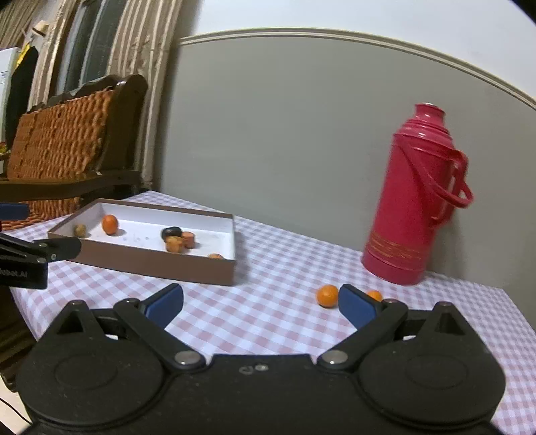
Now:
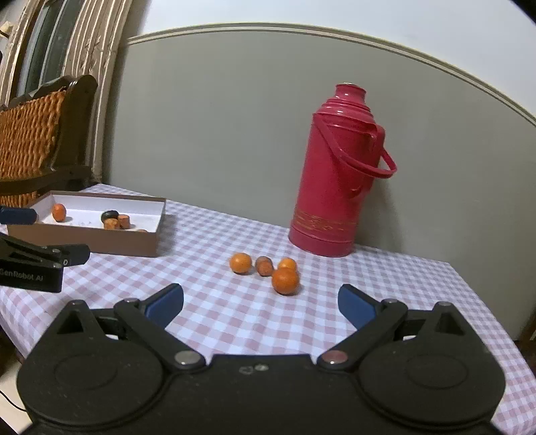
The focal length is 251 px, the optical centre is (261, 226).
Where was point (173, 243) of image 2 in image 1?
[247, 268]
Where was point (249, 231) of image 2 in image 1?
[323, 254]
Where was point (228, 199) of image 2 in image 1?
[295, 216]
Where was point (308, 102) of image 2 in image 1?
[382, 119]
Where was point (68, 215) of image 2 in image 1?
[120, 227]
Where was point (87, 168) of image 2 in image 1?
[136, 173]
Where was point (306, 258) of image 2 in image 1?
[384, 288]
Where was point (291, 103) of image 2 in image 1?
[365, 118]
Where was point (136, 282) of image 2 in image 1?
[216, 318]
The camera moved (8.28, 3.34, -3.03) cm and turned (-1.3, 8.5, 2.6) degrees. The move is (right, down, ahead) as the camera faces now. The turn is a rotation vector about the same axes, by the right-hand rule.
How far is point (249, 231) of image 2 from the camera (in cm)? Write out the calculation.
Same point in image 1: (323, 254)
Lens distortion: small
Corrected for the turn = (323, 254) rotated by (1.3, -8.5, -2.6) degrees = (286, 246)
Parallax in x = 286 − 249 = 37 px
Pixels from centre = 286 − 261 = 25 px
Depth = (focal length × move right − pixels from centre × move ahead) ÷ parallax = (251 × 8.28 − 25 × (-3.03)) ÷ 37 = (2078.28 − (-75.75)) ÷ 37 = 2154.03 ÷ 37 = 58.2 cm
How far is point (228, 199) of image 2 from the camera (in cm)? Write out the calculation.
Same point in image 1: (295, 216)
Lens distortion: small
Corrected for the turn = (295, 216) rotated by (1.3, -8.5, -2.6) degrees = (257, 210)
Parallax in x = 257 − 228 = 29 px
Pixels from centre = 257 − 261 = -4 px
Depth = (focal length × move right − pixels from centre × move ahead) ÷ parallax = (251 × 8.28 − (-4) × (-3.03)) ÷ 29 = (2078.28 − 12.12) ÷ 29 = 2066.16 ÷ 29 = 71.2 cm
